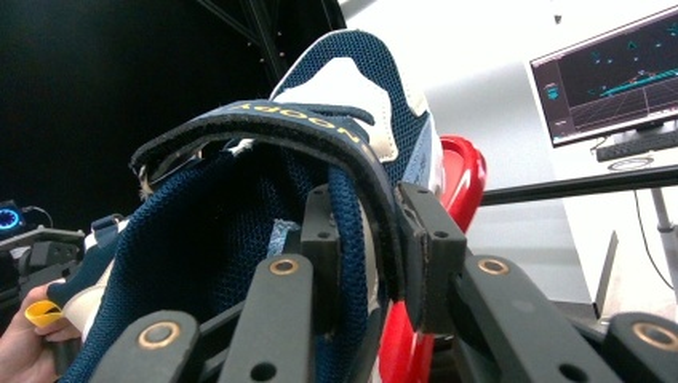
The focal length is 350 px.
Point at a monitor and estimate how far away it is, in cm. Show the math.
Position in the image: (606, 80)
Edge pixels: (600, 35), (633, 130)
Span in pixels = sqrt((633 - 600)**2 + (130 - 35)**2) = 101 px
True span ~ 36.2 cm
Depth = focal length * true span / span in pixels = 350 * 36.2 / 101 = 125.4 cm
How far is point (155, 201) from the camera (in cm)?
8.7
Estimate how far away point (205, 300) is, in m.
0.109
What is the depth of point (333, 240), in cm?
7.6
